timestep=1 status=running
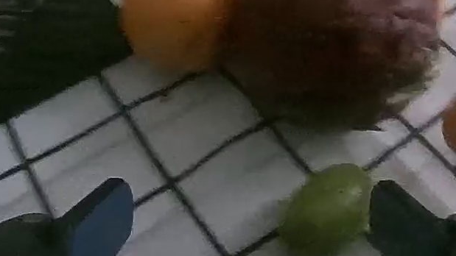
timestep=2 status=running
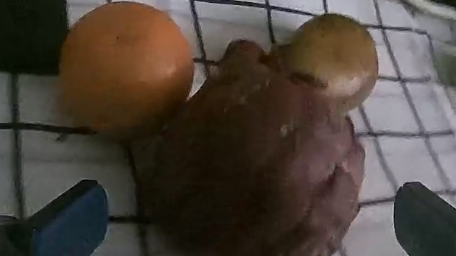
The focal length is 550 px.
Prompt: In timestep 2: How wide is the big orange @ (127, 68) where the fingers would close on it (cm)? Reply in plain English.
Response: About 4.9 cm, judging by the image.

